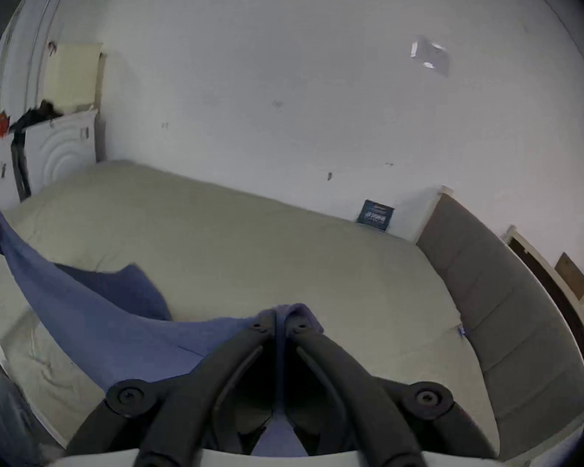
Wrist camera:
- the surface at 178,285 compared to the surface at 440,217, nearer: The surface at 178,285
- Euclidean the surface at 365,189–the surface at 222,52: 1.027 m
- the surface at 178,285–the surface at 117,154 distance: 1.293 m
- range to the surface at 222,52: 0.728 m
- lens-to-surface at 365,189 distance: 1.025 m
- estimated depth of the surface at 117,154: 1.056 m
